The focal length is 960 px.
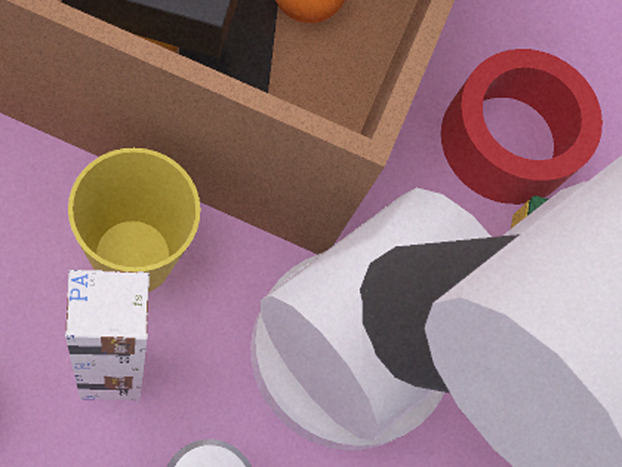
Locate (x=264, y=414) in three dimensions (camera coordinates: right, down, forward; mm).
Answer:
(-33, 129, 677)

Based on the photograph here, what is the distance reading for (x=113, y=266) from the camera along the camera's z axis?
1.939 ft

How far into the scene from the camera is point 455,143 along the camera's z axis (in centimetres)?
75.2

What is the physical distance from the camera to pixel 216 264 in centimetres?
70.8

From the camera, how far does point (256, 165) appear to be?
630mm

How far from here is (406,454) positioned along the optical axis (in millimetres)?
688

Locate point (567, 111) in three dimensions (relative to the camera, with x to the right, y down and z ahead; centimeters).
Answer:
(19.6, -9.2, 77.0)

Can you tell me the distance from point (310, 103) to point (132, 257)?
0.190 m

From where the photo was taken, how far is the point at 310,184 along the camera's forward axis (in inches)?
24.65

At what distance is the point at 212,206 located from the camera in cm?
72.1

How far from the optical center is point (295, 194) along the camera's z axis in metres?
0.648

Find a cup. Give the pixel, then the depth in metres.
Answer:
(134,212), 0.691 metres
